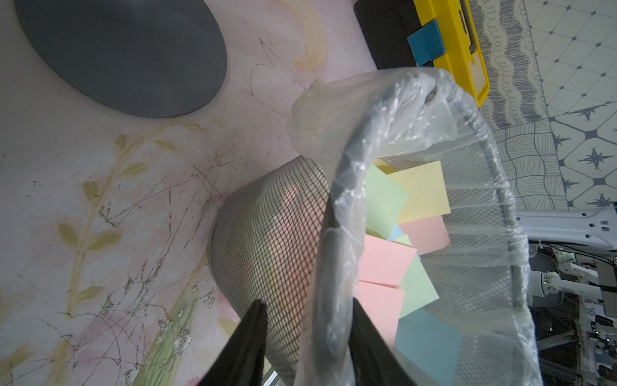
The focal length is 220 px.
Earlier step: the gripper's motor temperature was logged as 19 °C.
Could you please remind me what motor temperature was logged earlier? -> The logged motor temperature was 19 °C.
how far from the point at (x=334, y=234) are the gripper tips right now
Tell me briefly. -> I'd put it at 4.1 cm.
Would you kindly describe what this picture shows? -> A dark gripper is at the rim of a mesh basket lined with a clear plastic bag and holding pastel paper squares, on a worn surface with a faded plant pattern, with a dark round object and a yellow and black container nearby.
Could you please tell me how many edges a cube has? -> A cube has twelve edges.
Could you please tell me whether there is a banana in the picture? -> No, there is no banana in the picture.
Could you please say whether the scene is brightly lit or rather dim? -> The scene is rather dim, with soft, muted light.
